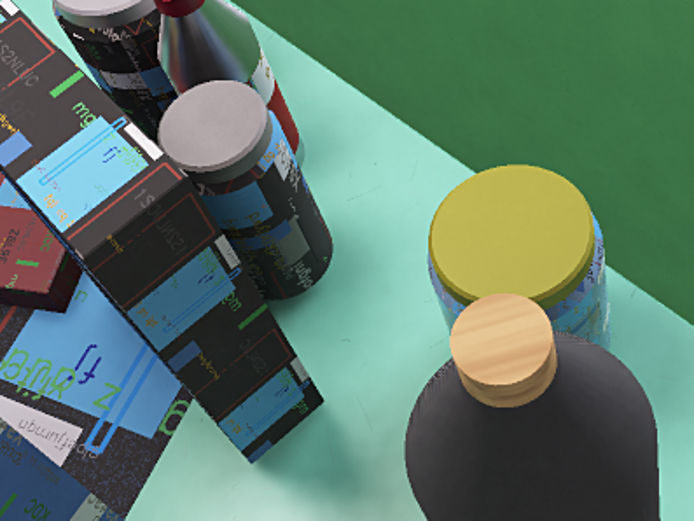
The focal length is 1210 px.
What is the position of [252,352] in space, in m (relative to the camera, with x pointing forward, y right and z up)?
(0.624, -0.048, -0.047)

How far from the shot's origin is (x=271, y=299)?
2.430ft

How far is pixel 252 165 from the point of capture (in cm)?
64.0

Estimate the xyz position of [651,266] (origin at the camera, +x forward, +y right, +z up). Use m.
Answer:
(1.203, 0.306, -0.006)

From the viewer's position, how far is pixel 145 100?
77.3 centimetres

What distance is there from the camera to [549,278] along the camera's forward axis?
576 mm

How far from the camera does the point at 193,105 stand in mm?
655

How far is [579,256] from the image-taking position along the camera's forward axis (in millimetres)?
579

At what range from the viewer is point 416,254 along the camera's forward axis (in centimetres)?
74.2

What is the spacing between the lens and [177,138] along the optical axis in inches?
25.40

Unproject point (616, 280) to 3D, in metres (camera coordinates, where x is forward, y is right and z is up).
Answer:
(0.700, 0.157, -0.012)

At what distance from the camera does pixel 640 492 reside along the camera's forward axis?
39.3 centimetres
